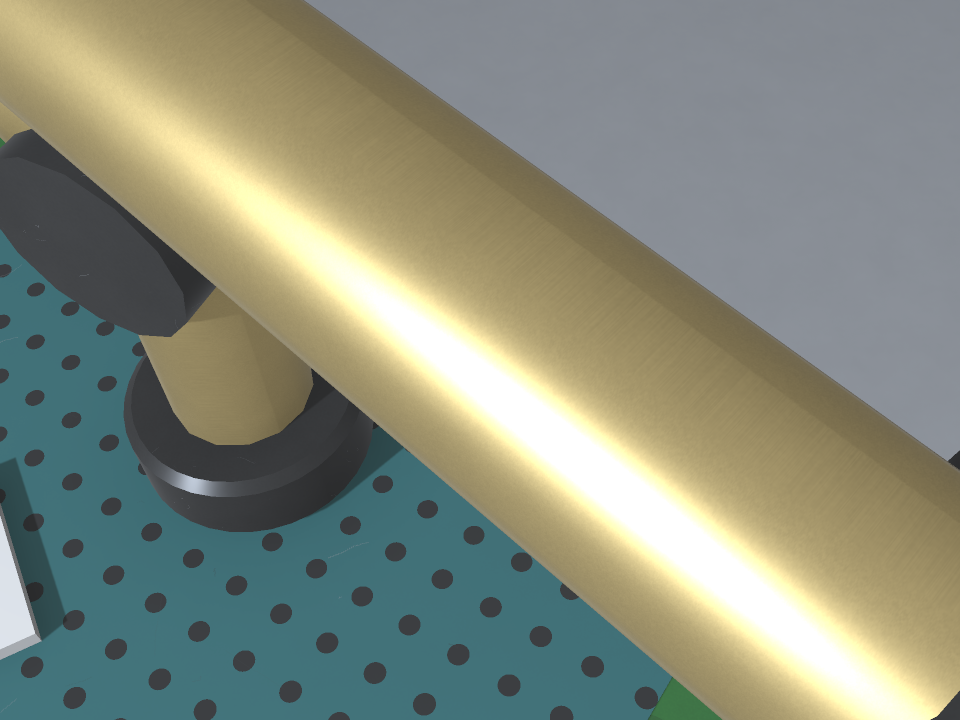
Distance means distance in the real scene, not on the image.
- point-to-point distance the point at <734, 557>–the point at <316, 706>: 0.282 m
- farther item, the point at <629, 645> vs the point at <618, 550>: The point at <629, 645>
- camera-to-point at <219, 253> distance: 0.214 m
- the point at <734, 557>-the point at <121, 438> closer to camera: The point at <734, 557>
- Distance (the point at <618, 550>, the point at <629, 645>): 0.260 m
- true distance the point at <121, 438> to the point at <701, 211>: 1.114 m
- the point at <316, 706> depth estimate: 0.421 m
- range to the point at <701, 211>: 1.499 m
